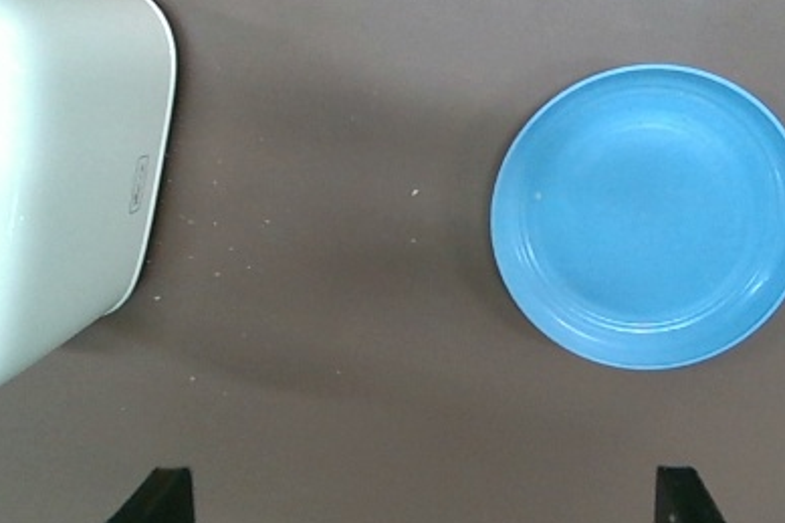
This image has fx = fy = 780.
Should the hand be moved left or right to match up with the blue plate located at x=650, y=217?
right
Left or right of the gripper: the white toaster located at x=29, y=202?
left
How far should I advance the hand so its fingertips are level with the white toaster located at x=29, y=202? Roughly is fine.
21cm
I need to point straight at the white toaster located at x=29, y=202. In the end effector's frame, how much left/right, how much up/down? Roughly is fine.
21cm left, then 4cm up
